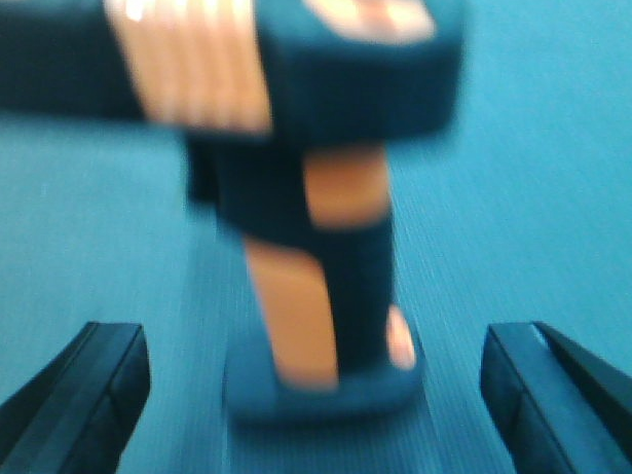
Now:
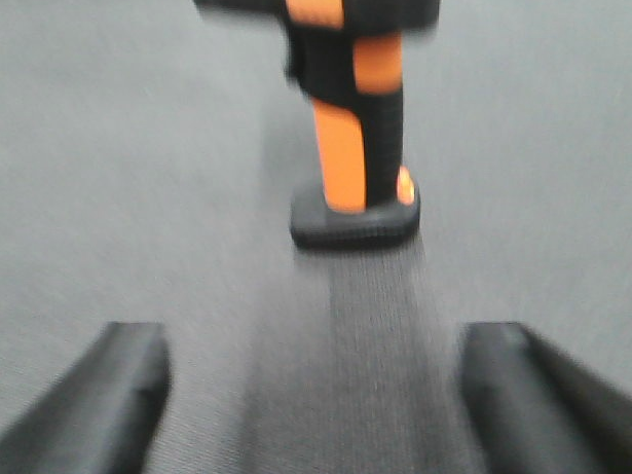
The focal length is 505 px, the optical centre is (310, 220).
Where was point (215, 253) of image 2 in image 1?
hidden
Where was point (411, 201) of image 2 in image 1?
[410, 357]
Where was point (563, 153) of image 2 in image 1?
[604, 250]
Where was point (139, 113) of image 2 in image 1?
[3, 206]
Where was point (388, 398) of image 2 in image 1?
out of view
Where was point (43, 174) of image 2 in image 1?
out of view
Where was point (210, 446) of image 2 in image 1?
out of view
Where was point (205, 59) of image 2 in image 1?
hidden
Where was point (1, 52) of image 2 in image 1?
out of view
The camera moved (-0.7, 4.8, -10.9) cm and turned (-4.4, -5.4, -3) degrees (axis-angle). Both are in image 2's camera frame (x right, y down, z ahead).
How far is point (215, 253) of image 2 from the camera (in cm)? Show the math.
Same point in image 1: hidden, so can't triangulate
Estimated depth ≈ 30.1 cm
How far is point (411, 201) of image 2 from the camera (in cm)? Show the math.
Same point in image 1: (410, 357)
Lens distortion: small
Without the rotation = (410, 357) rotated by (4.4, 5.4, 3) degrees = (452, 325)
Shift in y = 325 − 201 = 124 px
Pixels from centre = 325 − 220 = 105 px
Depth = (focal length × move down − pixels from centre × move ahead) ÷ shift = (505 × 4.8 − 105 × (-10.9)) ÷ 124 = (2424 − (-1144.5)) ÷ 124 = 3568.5 ÷ 124 = 28.8 cm
